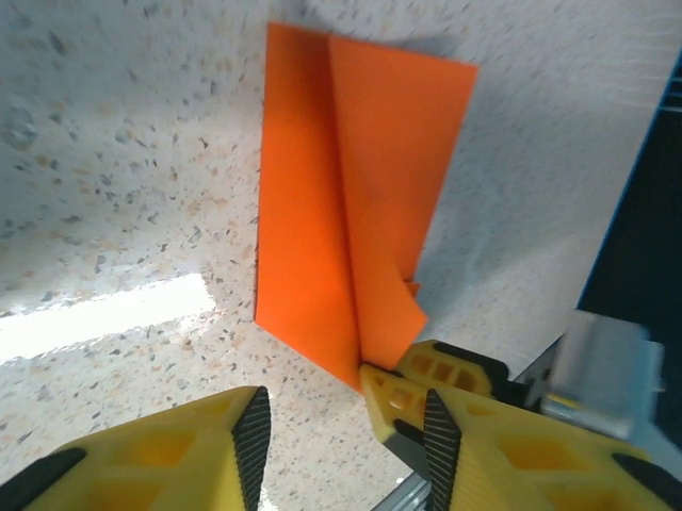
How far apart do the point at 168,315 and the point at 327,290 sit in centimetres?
7.0

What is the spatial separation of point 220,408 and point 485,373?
6.02 inches

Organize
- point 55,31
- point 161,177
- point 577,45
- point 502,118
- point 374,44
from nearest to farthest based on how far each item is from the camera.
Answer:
point 55,31 < point 161,177 < point 374,44 < point 502,118 < point 577,45

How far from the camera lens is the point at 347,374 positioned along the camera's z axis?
8.50 inches

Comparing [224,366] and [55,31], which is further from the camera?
[224,366]

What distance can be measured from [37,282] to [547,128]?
0.30 metres

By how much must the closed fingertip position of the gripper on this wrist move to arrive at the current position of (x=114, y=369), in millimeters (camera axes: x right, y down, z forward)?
(-69, 0, 30)

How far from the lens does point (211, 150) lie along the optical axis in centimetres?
12.0

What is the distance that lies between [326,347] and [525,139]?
19.1 cm

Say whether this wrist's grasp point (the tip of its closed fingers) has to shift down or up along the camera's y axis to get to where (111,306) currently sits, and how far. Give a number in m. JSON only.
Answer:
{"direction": "up", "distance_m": 0.020}

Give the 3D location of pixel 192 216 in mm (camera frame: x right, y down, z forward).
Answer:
(-44, -11, 123)

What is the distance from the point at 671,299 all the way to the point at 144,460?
73.4 cm

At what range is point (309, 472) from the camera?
23.0cm

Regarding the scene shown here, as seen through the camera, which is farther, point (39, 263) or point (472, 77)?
point (472, 77)

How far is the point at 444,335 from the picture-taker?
0.969 feet

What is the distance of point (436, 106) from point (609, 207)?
0.46 metres

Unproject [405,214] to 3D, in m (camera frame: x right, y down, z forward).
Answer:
(0.031, -0.020, 0.201)

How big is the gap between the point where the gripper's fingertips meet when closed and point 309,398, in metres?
0.12

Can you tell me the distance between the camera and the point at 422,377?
0.20 meters

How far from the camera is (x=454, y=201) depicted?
23.3cm

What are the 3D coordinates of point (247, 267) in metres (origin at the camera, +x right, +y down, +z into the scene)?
(-0.033, 0.004, 0.145)

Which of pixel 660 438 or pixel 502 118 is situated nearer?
pixel 660 438

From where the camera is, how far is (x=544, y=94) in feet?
0.87

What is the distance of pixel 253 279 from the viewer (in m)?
0.15

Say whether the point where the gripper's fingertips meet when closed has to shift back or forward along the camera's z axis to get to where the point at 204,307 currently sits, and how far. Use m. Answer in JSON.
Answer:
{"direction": "forward", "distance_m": 0.045}

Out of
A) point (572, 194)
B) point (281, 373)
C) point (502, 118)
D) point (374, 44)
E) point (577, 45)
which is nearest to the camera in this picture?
point (374, 44)

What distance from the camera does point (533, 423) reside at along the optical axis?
0.07 meters
